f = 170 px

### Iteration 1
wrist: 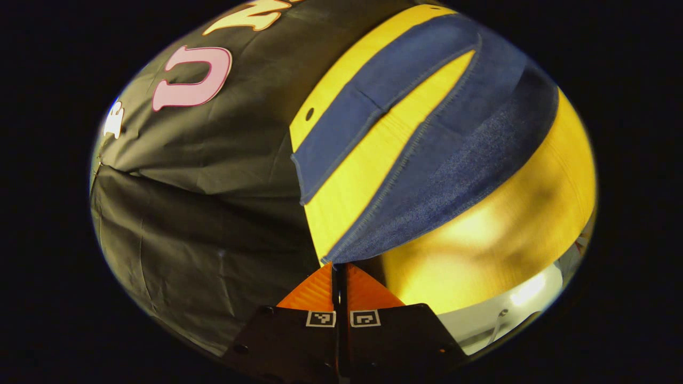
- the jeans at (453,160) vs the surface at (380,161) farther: the surface at (380,161)
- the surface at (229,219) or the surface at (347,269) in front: the surface at (347,269)
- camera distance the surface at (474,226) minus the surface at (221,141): -42.5 cm

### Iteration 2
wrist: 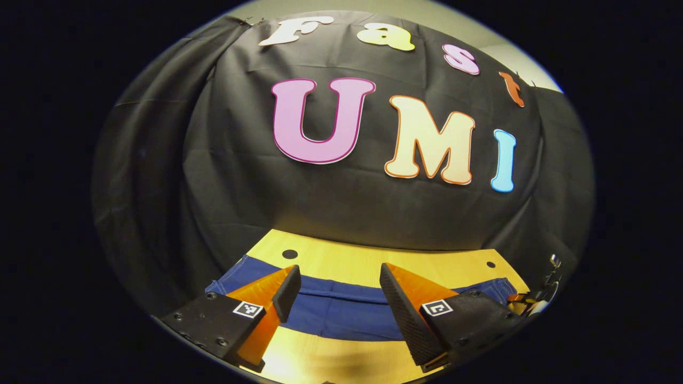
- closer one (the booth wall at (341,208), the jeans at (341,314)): the jeans
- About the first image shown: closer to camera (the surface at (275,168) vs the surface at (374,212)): the surface at (374,212)

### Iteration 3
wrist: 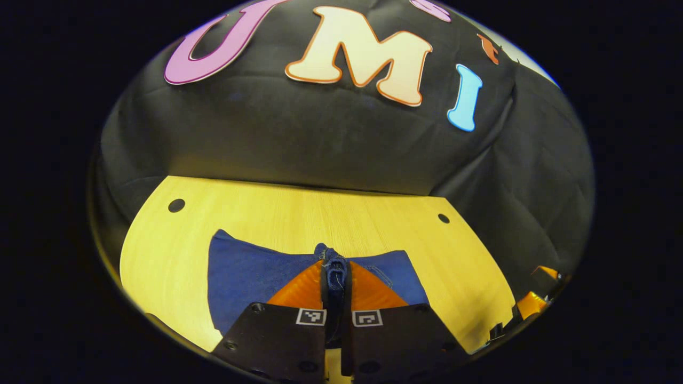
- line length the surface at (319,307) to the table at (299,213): 34.7 cm
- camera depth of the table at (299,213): 41.0 cm
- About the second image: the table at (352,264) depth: 52.6 cm
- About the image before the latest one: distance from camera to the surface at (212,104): 45.4 cm
